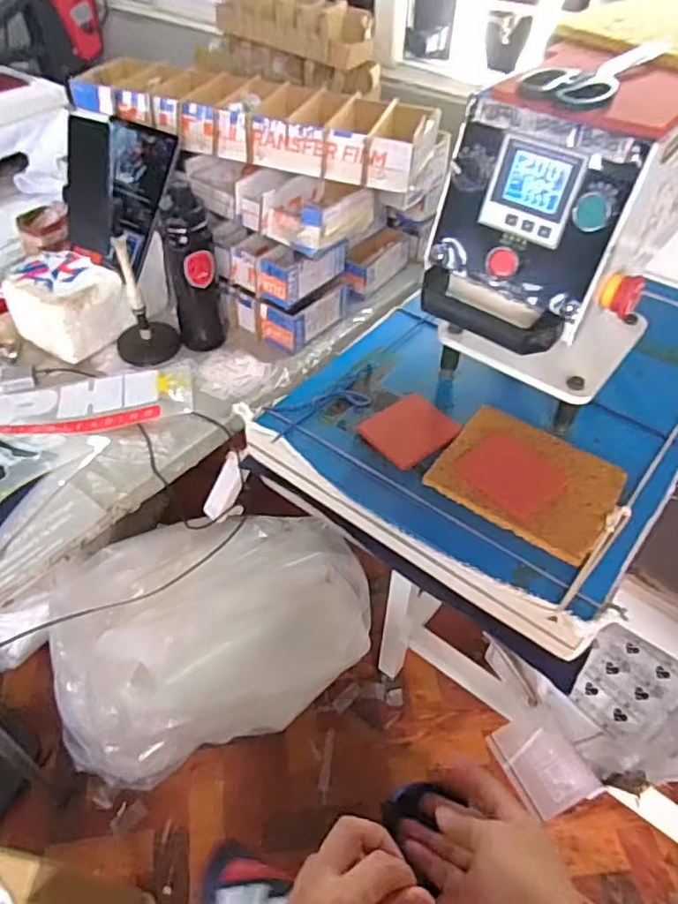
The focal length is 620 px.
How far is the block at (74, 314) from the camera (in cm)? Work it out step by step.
Opposite edges: (7, 308), (130, 308)
Real size: about 21.8 cm
Size in the image = 130 - 7 = 123 px
Distance from the camera = focal length * real size / size in the image = 620 * 21.8 / 123 = 109.9 cm
